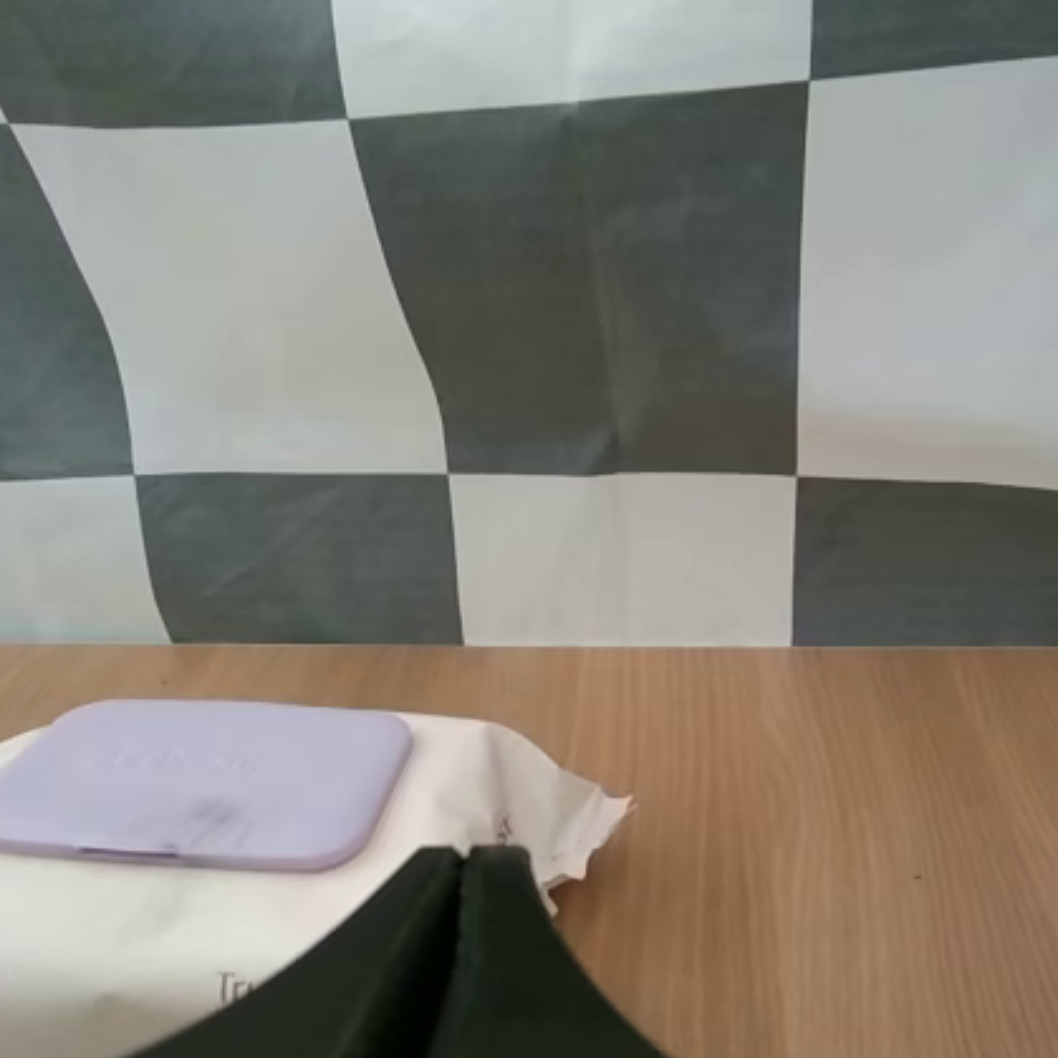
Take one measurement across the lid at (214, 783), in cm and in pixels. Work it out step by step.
Actual size ≈ 10.7 cm
Opposite edges: (2, 770), (390, 795)
Apparent size = √((390 − 2)² + (795 − 770)²) = 389 px
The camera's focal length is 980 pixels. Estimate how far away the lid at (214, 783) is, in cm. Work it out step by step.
Depth = focal length × actual size ÷ apparent size = 980 × 10.7 ÷ 389 = 27.0 cm
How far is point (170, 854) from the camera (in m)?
0.24
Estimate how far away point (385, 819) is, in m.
0.25
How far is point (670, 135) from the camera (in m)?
0.33
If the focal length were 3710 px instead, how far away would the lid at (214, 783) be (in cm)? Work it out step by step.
Depth = focal length × actual size ÷ apparent size = 3710 × 10.7 ÷ 389 = 102.0 cm
